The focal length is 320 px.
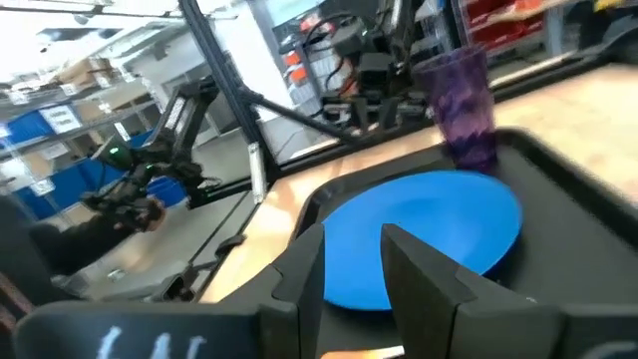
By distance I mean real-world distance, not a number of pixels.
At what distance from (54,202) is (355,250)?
10.341 ft

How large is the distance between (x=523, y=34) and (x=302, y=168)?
3.325 metres

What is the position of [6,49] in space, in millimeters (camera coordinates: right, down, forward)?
(-3024, -1269, 3073)

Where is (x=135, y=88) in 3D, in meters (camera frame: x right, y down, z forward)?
(-2.159, -1.081, 3.706)

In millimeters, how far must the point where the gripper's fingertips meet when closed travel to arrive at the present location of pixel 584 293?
228

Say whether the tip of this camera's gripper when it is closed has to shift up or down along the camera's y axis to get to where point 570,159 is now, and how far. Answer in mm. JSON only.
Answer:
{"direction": "up", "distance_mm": 45}

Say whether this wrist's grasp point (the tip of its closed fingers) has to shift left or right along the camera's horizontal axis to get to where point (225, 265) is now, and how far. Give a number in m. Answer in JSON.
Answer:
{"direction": "left", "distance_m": 0.158}

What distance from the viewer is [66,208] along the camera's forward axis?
2665 millimetres

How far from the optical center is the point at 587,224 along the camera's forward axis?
0.931 feet

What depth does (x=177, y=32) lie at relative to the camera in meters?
4.252

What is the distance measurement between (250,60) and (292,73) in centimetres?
207.6

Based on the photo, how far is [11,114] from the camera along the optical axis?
251.9 centimetres

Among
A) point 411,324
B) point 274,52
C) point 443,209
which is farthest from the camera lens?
point 274,52

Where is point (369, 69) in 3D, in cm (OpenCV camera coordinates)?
(7.7, -17.9, 51.3)

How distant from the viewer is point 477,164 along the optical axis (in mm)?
437

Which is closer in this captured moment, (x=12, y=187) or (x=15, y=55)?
(x=12, y=187)

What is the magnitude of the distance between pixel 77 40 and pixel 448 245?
4.792 meters

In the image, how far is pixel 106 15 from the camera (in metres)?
3.768

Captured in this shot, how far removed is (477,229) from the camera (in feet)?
1.070

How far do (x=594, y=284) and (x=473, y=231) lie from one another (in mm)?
107

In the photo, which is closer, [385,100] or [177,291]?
[177,291]

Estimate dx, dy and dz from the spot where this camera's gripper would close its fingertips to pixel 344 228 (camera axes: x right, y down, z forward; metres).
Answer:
(0.020, 0.044, 0.313)

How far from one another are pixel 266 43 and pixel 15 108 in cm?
273.6

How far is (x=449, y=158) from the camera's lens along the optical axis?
19.72 inches

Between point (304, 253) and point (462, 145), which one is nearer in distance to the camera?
point (304, 253)

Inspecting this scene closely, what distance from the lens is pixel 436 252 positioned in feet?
0.265

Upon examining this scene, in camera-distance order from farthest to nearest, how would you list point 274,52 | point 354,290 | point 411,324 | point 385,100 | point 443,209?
point 274,52
point 385,100
point 443,209
point 354,290
point 411,324
